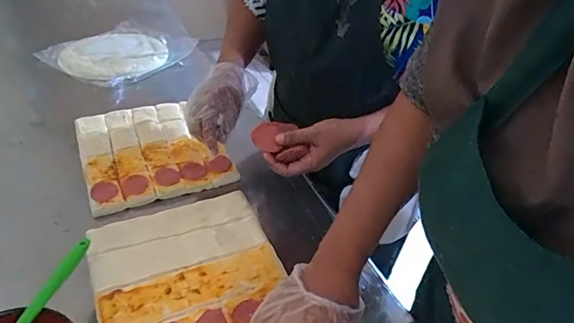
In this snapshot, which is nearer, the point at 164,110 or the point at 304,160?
the point at 304,160

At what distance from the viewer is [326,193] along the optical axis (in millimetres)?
784

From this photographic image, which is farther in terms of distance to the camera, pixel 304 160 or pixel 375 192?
pixel 304 160

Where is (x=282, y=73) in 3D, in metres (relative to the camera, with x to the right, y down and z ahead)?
(-0.007, -0.153, 0.742)

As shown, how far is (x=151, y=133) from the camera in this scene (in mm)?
812

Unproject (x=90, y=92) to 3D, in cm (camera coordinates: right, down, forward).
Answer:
(-52.5, -18.5, 113.3)

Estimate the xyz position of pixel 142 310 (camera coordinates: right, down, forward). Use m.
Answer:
(-0.186, 0.192, 0.547)

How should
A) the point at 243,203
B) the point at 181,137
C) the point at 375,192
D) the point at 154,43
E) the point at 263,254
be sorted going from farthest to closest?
the point at 154,43
the point at 181,137
the point at 243,203
the point at 263,254
the point at 375,192

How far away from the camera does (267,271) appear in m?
0.61

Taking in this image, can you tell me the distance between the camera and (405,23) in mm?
559

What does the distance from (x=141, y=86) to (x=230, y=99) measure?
54.2 centimetres

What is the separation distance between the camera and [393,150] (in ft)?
1.47

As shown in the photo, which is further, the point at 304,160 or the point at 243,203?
the point at 243,203

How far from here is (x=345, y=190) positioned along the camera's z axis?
2.517 ft

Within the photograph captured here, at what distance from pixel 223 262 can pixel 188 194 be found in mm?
168

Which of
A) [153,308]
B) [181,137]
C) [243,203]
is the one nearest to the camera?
[153,308]

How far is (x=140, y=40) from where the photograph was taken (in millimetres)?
1222

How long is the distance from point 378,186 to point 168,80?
0.94 meters

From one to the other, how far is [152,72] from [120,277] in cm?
71.7

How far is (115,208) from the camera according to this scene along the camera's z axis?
688mm

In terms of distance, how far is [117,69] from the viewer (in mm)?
1104

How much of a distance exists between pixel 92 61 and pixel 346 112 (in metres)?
0.80

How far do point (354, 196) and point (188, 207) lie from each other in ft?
1.08
